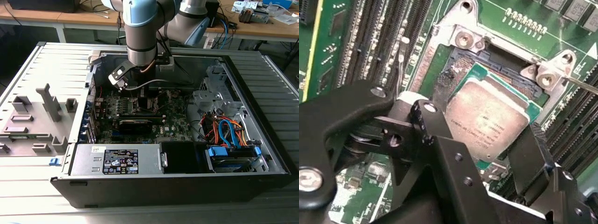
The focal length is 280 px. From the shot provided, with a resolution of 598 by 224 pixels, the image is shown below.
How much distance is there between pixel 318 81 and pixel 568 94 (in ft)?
0.414

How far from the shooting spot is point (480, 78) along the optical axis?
0.448 feet

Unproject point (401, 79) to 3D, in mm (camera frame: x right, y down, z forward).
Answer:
(-25, -17, 152)

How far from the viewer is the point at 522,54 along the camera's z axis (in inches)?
5.28

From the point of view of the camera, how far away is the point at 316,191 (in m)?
0.062

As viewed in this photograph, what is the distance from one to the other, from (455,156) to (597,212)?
0.221ft

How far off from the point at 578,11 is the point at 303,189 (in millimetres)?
123

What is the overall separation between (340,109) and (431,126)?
3.1 centimetres

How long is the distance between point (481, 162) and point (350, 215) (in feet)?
0.413

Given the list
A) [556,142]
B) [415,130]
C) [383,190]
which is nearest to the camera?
[415,130]

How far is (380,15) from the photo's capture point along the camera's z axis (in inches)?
5.32

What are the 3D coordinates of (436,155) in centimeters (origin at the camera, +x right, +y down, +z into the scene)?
(-0.4, 1.3, 8.4)

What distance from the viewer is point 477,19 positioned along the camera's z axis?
0.134 metres

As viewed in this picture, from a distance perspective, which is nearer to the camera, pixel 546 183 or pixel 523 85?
pixel 546 183

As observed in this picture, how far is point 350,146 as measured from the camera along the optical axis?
102mm

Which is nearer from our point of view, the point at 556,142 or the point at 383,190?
the point at 556,142

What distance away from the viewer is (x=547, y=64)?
0.448 ft

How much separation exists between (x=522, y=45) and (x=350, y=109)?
0.087m

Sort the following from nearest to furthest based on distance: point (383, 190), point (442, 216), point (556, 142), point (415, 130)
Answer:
point (442, 216) < point (415, 130) < point (556, 142) < point (383, 190)

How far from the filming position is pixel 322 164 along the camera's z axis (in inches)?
2.72

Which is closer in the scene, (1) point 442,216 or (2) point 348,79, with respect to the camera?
(1) point 442,216

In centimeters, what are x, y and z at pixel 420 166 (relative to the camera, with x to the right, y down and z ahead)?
(-0.9, 1.8, 9.3)

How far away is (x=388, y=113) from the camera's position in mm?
111
